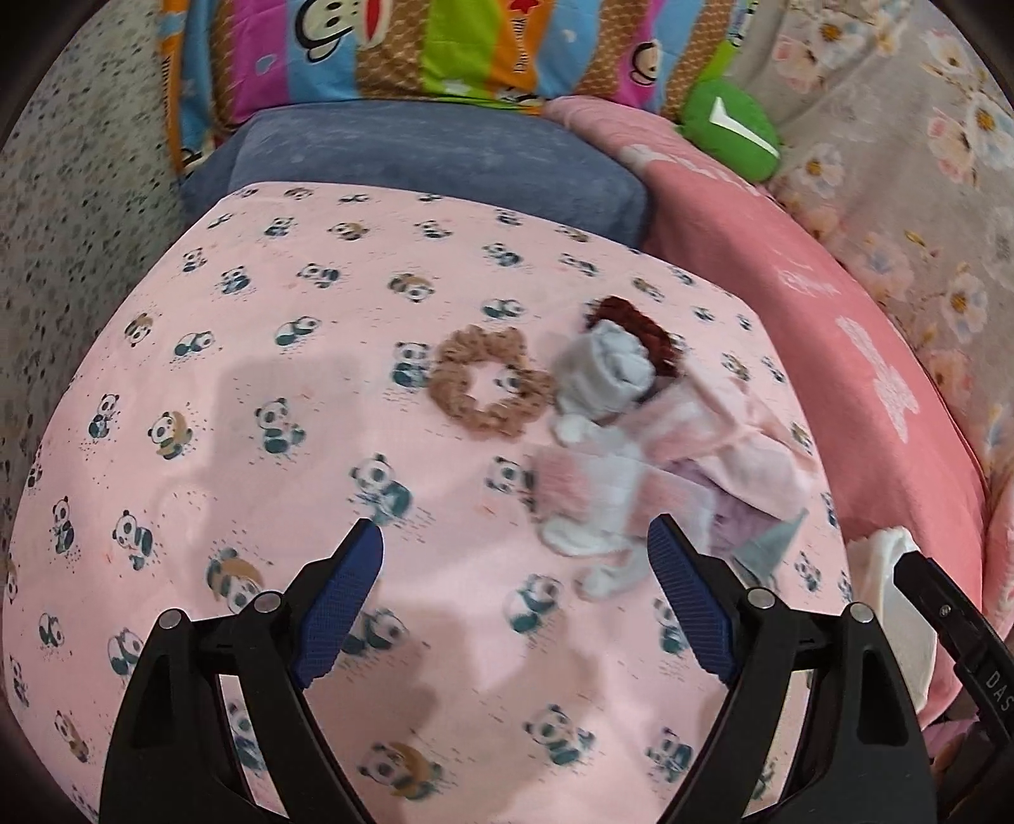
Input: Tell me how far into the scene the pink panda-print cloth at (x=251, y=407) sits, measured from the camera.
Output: About 18.5 centimetres.
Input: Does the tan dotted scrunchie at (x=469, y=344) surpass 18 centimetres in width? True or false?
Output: False.
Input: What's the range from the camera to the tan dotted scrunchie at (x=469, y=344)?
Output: About 23.4 centimetres.
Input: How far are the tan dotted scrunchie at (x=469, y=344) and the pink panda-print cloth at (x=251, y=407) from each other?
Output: About 13.7 centimetres.
